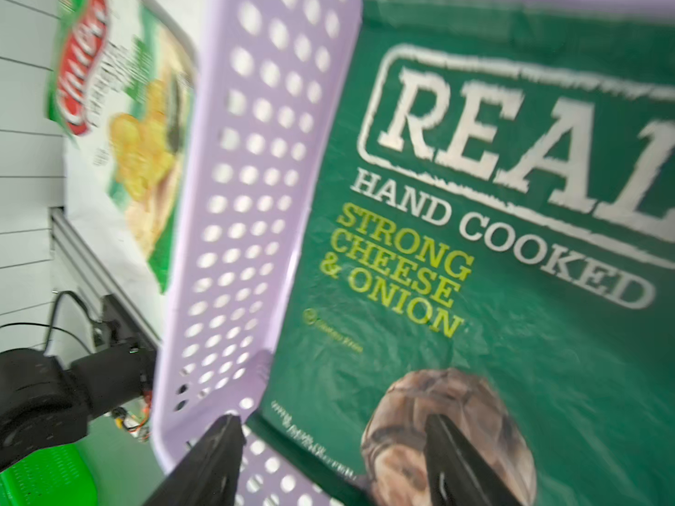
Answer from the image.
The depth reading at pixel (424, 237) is 14.8cm.
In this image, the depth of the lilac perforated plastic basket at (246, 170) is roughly 15.1cm.
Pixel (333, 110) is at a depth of 17.2cm.
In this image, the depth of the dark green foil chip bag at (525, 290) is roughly 13.0cm.
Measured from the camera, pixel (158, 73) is 27.4cm away.
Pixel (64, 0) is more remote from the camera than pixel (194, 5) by 8.8cm.
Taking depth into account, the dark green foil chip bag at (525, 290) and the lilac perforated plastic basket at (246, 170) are 13.5cm apart.
